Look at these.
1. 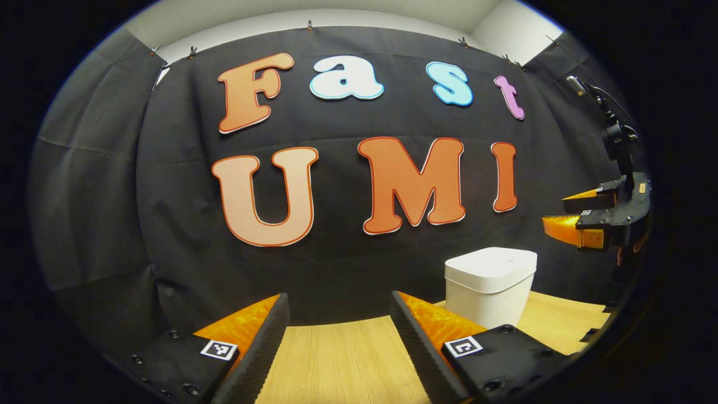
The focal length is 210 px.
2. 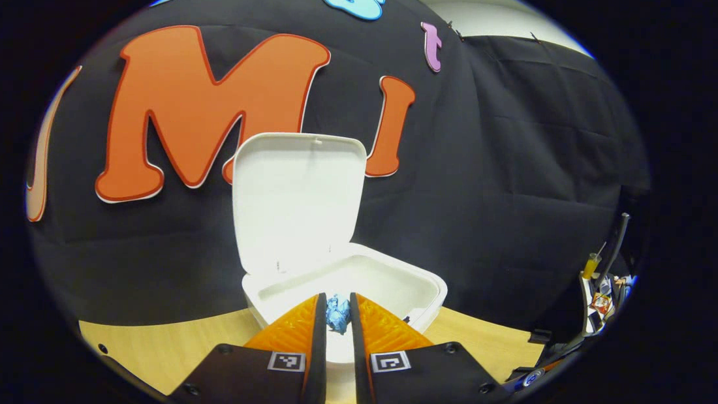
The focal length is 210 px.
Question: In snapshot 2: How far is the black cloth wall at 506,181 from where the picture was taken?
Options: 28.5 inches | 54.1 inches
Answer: 28.5 inches

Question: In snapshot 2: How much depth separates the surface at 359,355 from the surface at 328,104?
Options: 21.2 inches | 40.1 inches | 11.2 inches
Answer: 11.2 inches

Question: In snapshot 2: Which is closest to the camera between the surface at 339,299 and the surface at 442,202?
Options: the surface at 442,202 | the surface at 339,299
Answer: the surface at 339,299

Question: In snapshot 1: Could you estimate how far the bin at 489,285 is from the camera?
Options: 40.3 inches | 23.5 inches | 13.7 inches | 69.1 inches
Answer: 13.7 inches

